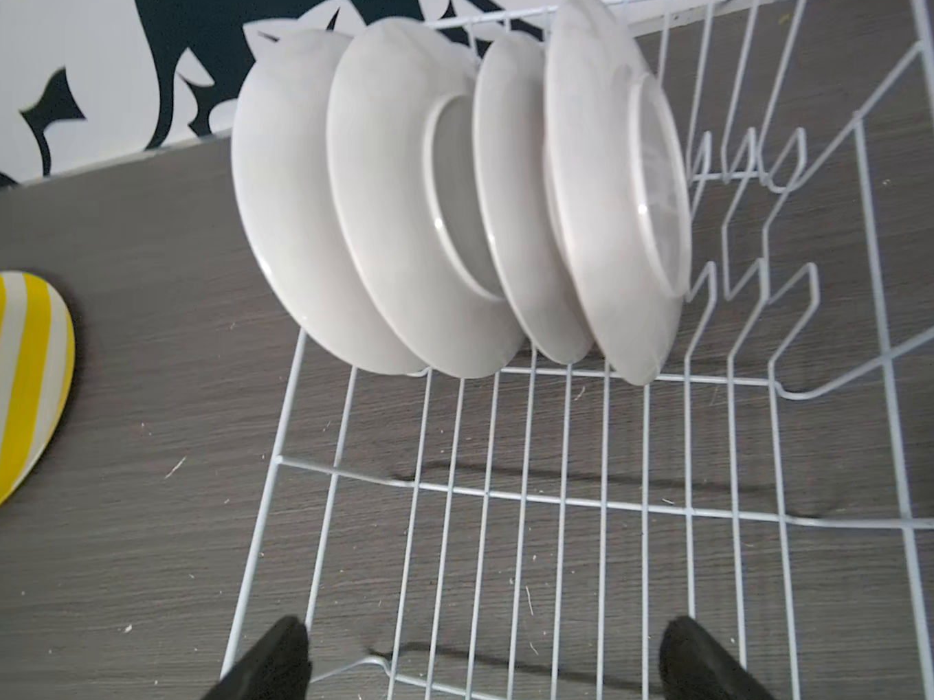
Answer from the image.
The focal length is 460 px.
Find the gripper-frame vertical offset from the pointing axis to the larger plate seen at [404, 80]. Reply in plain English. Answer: For the arm to point straight at the larger plate seen at [404, 80], its up/down shift in gripper coordinates is 10.9 centimetres up.
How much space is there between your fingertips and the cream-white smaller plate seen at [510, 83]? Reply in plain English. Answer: Distance is 23.3 centimetres.
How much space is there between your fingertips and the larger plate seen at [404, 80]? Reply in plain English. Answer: Distance is 24.8 centimetres.
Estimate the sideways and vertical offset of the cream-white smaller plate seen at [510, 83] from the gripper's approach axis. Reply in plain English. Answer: You'd move 0.2 centimetres to the right and 10.7 centimetres up.
